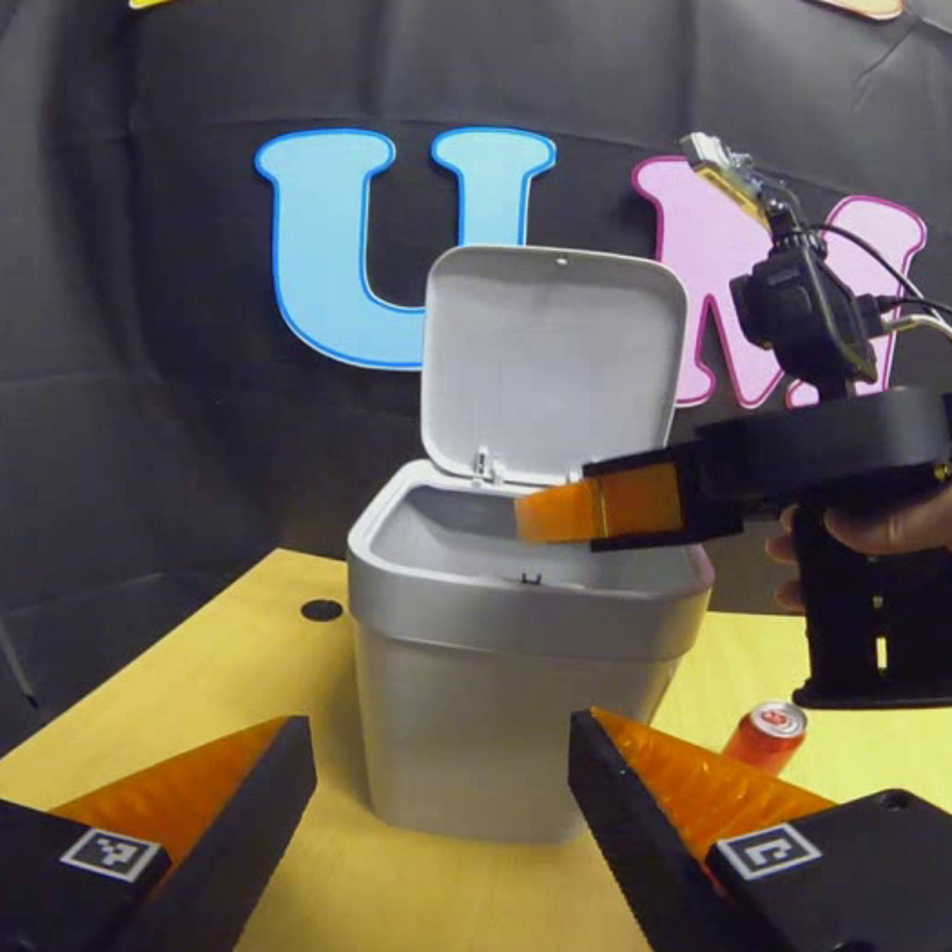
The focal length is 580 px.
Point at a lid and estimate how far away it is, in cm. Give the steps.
Position in the image: (550, 363)
Edges: (425, 360), (677, 376)
Size in pixels = sqrt((677 - 425)**2 + (376 - 360)**2) = 253 px
Actual size ~ 19.2 cm
Depth = focal length * actual size / size in pixels = 580 * 19.2 / 253 = 44.0 cm
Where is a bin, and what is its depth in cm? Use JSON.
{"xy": [515, 653], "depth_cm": 28.6}
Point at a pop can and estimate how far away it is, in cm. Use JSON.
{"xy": [767, 731], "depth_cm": 36.0}
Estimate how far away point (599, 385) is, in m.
0.42
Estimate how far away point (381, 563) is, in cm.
29.2
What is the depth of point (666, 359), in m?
0.41
